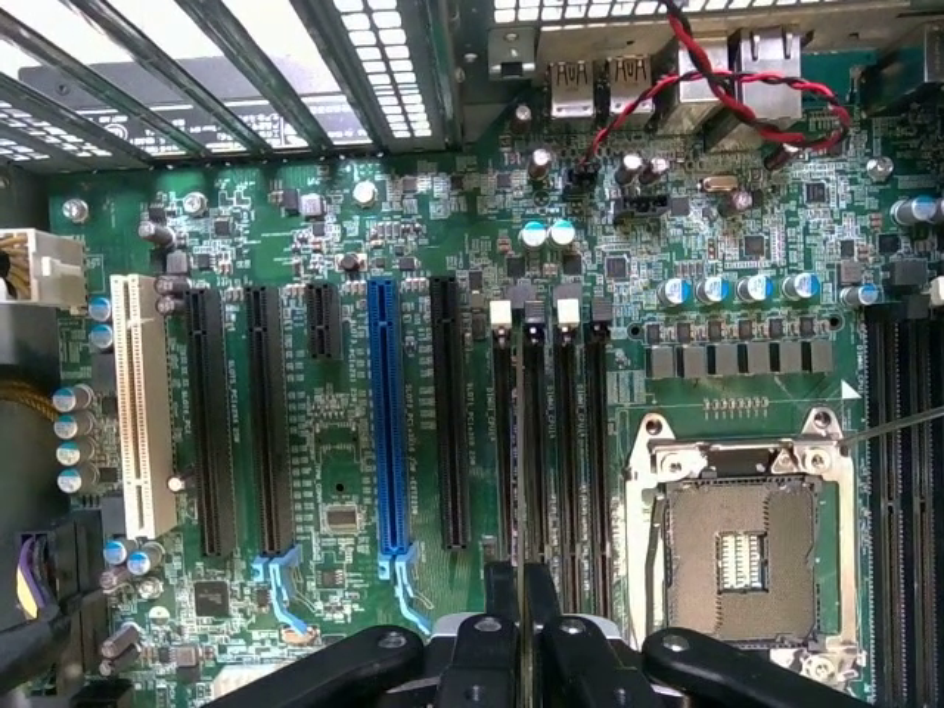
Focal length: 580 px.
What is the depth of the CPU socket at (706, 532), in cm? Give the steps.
True size: about 7.8 cm
Endpoints: (625, 534), (855, 531)
Apparent size = sqrt((855 - 625)^2 + (534 - 531)^2) = 230 px
Distance = focal length * true size / apparent size = 580 * 7.8 / 230 = 19.7 cm
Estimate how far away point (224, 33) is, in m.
0.118
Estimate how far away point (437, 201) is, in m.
0.196
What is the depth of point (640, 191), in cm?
19.3
